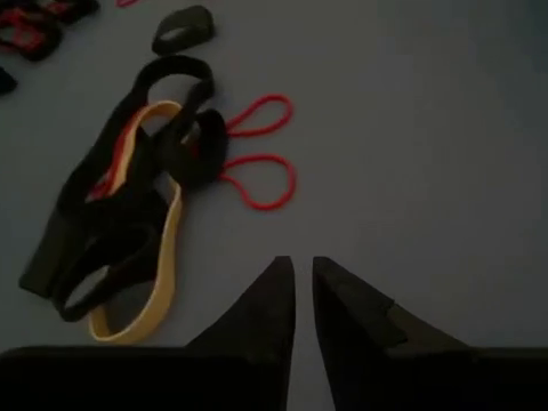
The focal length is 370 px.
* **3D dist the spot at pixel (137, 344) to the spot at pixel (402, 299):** 5.1 inches
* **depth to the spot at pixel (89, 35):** 15.1 inches
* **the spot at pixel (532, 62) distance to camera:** 7.6 inches
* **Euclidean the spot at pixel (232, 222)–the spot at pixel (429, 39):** 6.4 inches
